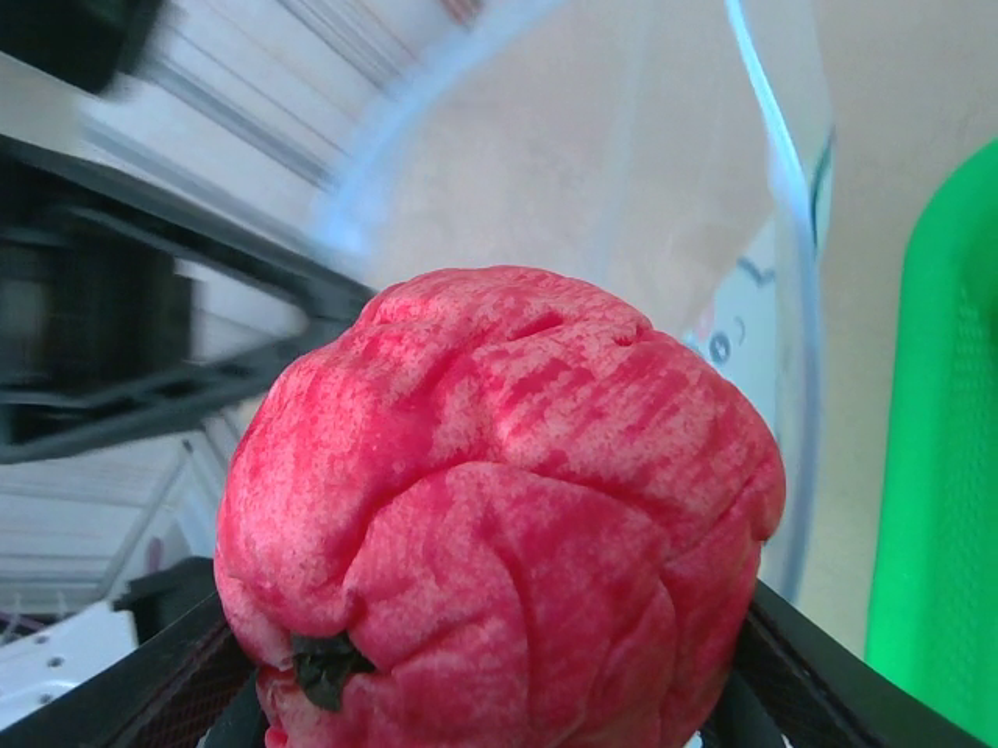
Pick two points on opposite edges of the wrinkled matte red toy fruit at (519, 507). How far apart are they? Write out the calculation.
Actual size ≈ 7.2 cm
Edge pixels: (220, 507), (783, 507)
Size in the image = 783 - 220 = 563 px
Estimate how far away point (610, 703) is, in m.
0.07
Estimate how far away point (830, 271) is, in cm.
33.3
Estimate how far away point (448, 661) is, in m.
0.06
